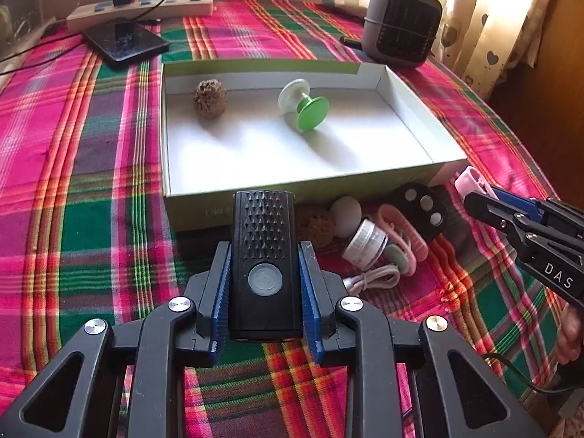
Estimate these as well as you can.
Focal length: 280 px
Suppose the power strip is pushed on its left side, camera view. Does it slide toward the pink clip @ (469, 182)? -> Yes
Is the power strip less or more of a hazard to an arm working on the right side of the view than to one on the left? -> Less
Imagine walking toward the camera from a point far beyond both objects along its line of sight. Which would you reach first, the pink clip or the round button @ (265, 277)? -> The pink clip
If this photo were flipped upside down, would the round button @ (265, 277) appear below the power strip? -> No
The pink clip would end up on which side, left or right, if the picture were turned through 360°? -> Right
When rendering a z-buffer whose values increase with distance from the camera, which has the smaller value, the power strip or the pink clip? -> The pink clip
